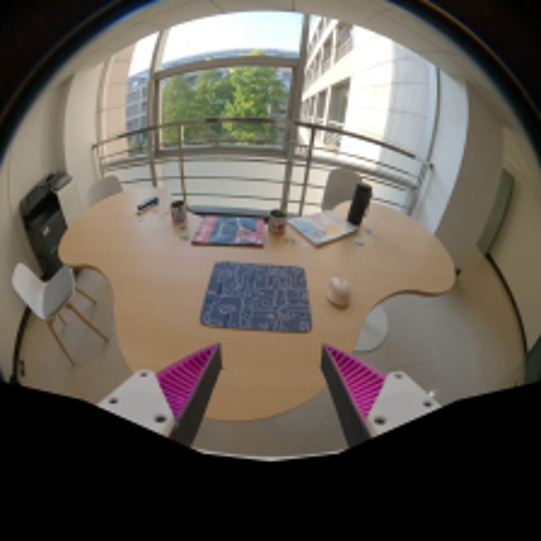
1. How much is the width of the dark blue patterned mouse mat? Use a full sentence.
The breadth of the dark blue patterned mouse mat is about 0.302 m.
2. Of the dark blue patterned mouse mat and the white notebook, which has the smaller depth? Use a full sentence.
For the dark blue patterned mouse mat versus the white notebook, closer to the camera is the dark blue patterned mouse mat.
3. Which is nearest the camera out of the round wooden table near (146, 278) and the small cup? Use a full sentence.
Depth-wise, of the round wooden table and the small cup, the nearer is the round wooden table.
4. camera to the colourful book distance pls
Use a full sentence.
The depth of the colourful book is 0.853 m.
